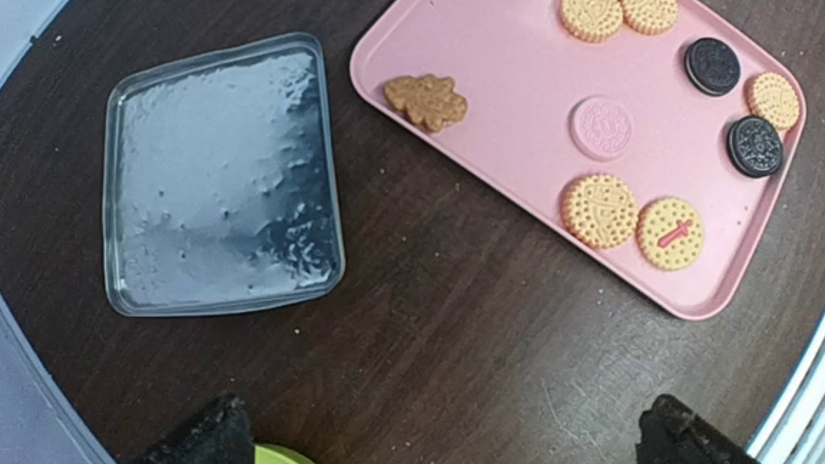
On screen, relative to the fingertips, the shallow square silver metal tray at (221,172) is higher.
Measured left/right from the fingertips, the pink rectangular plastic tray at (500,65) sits 0.037 m right.
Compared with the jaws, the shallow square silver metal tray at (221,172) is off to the left.
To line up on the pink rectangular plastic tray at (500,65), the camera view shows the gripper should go up.
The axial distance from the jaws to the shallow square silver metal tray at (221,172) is 0.221 m.
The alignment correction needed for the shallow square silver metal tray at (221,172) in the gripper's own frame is 0.156 m left and 0.037 m down.
